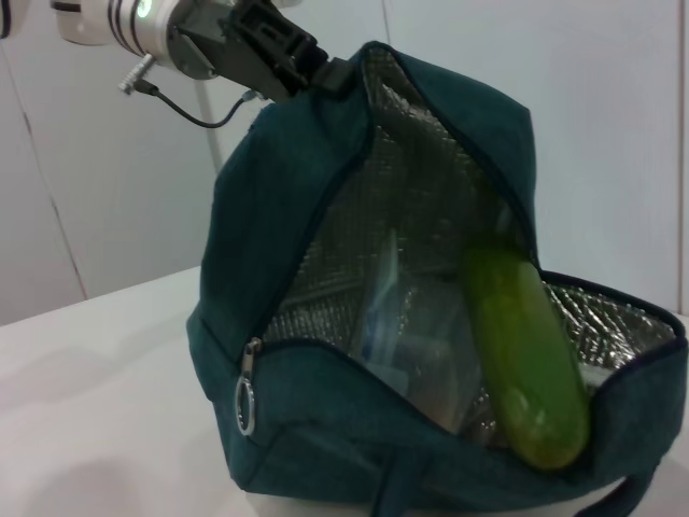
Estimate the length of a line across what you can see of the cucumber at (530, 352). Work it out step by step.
Physical span: about 4.3 cm
Edge pixels: (482, 367), (569, 341)
Span in pixels = sqrt((569 - 482)^2 + (367 - 341)^2) = 91 px
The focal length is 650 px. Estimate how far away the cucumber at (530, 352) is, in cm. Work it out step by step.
Distance from the camera = focal length * physical span / span in pixels = 650 * 4.3 / 91 = 30.7 cm
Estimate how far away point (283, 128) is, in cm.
35.7
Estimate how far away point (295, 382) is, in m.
0.30
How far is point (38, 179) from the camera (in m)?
1.49
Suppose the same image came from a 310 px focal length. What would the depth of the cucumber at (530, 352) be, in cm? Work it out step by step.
Distance from the camera = focal length * physical span / span in pixels = 310 * 4.3 / 91 = 14.6 cm
